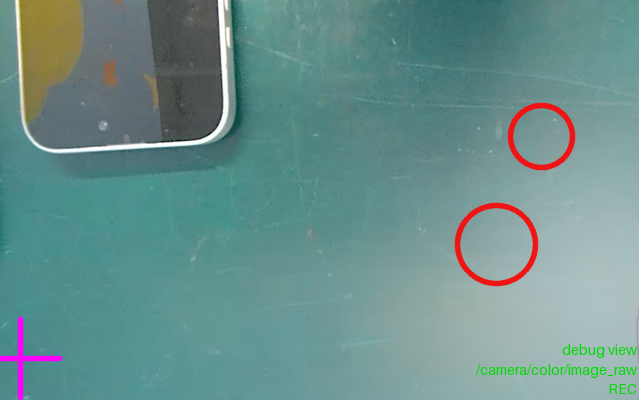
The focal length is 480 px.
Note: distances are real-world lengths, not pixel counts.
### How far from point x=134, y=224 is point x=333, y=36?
9.7 cm

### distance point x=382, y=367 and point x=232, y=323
5.7 cm

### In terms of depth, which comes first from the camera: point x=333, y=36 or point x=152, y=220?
point x=333, y=36

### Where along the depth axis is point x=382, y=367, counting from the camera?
17.7 cm

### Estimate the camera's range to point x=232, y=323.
19.0 cm

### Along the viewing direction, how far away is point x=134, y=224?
19.5 cm

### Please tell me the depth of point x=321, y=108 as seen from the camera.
17.1 cm

